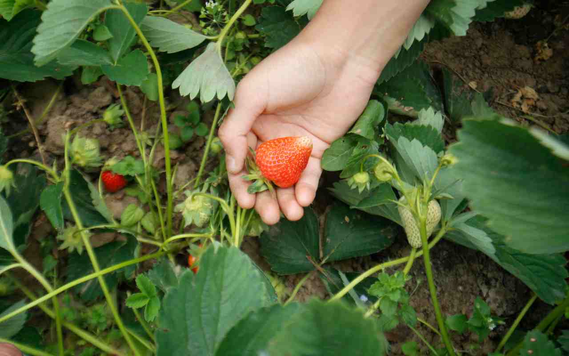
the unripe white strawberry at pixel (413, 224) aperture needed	2.9 centimeters
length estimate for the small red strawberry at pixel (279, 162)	5.3 centimeters
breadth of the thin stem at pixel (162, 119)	0.4 centimeters
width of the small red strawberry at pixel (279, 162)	3.4 centimeters
